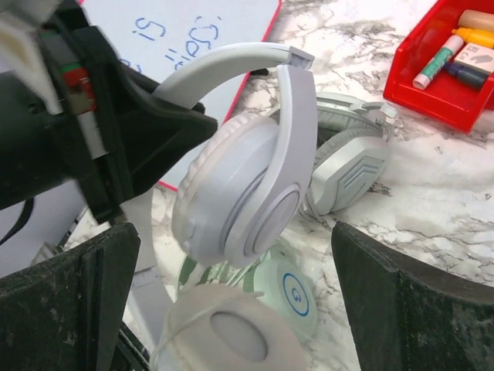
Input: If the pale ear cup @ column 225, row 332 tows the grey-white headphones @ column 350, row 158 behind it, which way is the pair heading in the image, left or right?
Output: Left
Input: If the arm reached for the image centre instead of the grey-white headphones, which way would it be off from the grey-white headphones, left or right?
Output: Left
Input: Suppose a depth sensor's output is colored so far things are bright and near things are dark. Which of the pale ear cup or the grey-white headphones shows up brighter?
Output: The grey-white headphones
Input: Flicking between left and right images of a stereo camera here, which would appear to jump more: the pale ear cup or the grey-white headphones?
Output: The pale ear cup
